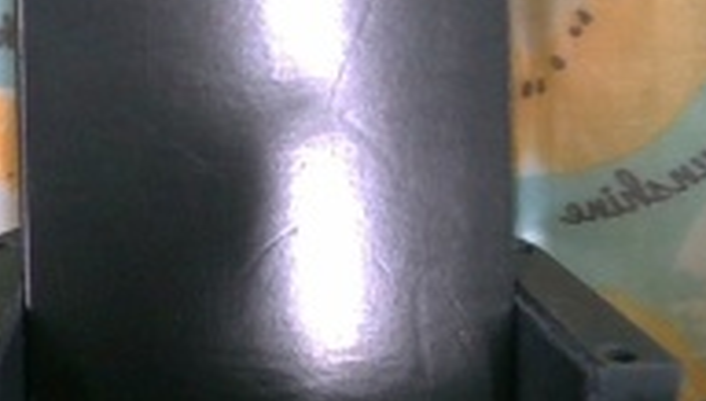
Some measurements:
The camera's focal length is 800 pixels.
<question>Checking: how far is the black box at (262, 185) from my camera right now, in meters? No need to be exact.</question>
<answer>approx. 0.09 m</answer>
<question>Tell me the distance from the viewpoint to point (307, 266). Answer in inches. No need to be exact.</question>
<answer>approx. 3 in</answer>
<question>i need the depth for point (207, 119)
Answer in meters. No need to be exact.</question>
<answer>approx. 0.08 m</answer>
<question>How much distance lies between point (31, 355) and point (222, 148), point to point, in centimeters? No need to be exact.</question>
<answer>approx. 3 cm</answer>
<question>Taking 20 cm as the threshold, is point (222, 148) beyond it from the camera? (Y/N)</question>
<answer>N</answer>
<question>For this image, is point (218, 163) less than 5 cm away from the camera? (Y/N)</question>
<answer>N</answer>
